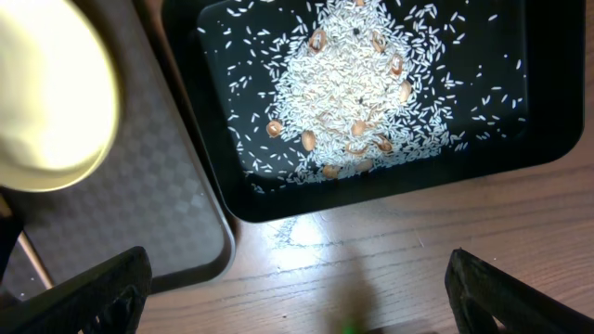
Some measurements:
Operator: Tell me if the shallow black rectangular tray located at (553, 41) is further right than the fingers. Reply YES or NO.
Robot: YES
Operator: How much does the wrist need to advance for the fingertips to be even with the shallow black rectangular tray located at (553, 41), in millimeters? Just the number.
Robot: 160
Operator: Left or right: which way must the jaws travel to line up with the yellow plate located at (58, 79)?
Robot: left
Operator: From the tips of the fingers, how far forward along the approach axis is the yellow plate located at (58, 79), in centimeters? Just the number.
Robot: 19.7
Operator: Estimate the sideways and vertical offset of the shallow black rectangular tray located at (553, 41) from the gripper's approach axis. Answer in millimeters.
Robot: right by 184, up by 63
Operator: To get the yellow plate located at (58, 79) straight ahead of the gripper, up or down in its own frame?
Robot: up
